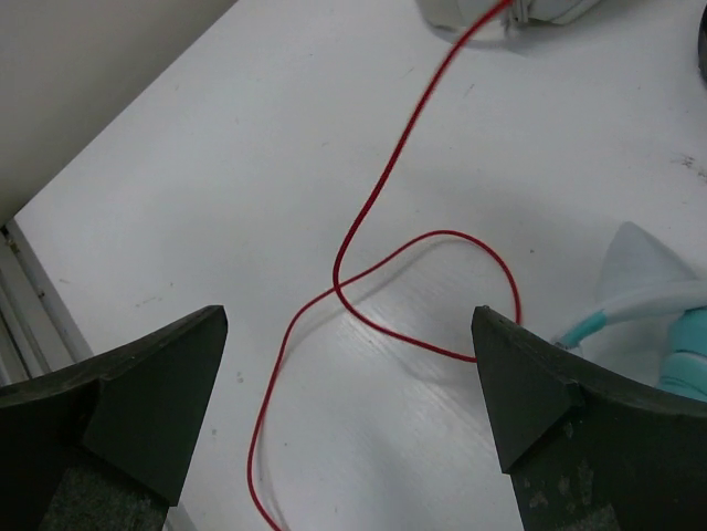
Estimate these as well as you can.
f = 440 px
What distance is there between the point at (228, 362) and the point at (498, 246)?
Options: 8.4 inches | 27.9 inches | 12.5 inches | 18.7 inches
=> 8.4 inches
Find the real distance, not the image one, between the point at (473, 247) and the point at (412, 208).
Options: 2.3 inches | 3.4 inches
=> 2.3 inches
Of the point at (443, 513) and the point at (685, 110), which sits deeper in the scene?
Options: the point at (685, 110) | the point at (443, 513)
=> the point at (685, 110)
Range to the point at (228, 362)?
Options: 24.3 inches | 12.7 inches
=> 12.7 inches
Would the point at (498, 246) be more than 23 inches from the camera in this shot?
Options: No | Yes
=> No
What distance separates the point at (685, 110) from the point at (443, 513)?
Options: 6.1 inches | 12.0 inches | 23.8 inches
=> 12.0 inches
